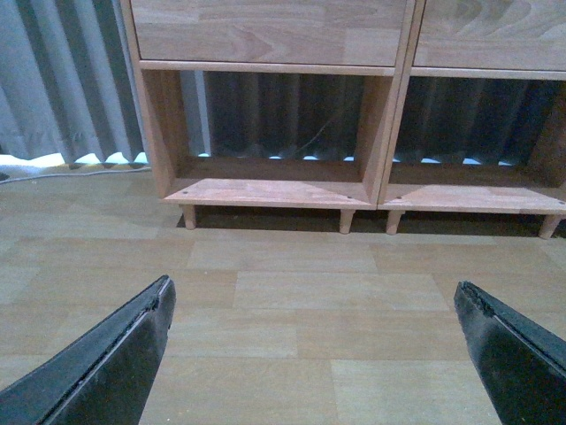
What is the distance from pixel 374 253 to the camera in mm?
992

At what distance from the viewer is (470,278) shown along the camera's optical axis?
3.001 feet

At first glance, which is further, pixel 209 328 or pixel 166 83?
pixel 166 83

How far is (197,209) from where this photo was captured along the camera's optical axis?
1162 millimetres

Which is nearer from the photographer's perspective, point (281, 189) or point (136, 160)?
point (281, 189)

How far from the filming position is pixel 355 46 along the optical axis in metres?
0.775

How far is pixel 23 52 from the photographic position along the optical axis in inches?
44.22

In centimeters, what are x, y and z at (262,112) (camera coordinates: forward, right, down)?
(121.6, -7.0, -36.0)

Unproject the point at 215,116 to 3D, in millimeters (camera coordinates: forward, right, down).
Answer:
(1221, -233, -350)

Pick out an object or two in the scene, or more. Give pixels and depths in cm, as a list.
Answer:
- wooden floor (266, 257): 97.2 cm

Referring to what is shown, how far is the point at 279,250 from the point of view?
99.9 centimetres

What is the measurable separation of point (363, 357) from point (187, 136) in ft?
2.831

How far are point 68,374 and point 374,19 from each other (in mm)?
847

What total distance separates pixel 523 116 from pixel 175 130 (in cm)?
113.8

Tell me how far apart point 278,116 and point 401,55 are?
1.731 feet

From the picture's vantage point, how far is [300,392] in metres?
0.644

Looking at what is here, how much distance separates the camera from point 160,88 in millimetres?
917

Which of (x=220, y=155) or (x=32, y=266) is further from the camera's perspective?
(x=220, y=155)
